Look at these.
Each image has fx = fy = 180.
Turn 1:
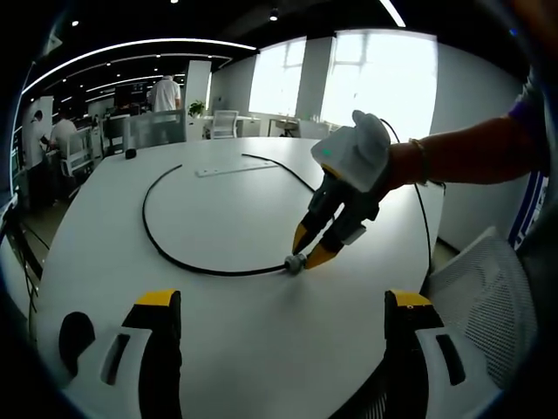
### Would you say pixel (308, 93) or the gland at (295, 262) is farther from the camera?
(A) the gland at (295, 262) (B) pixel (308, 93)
(B) pixel (308, 93)

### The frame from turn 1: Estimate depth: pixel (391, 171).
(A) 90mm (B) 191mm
(B) 191mm

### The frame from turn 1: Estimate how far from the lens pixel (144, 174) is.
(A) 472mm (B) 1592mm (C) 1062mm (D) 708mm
(A) 472mm

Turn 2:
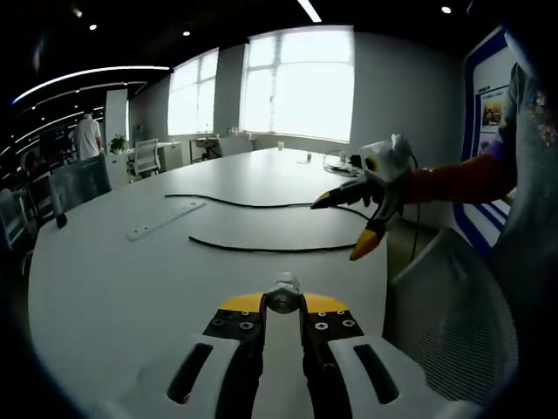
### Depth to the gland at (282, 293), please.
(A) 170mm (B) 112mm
(B) 112mm

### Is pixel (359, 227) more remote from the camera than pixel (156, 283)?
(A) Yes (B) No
(A) Yes

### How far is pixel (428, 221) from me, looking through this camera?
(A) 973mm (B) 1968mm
(B) 1968mm

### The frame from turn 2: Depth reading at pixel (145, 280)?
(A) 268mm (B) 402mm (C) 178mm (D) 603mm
(A) 268mm

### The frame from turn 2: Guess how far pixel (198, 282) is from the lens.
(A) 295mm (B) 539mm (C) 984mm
(A) 295mm

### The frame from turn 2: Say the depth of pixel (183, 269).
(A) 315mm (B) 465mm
(A) 315mm

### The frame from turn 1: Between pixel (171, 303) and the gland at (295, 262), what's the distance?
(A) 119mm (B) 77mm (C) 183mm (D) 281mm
(C) 183mm

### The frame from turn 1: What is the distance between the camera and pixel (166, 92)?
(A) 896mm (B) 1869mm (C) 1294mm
(B) 1869mm

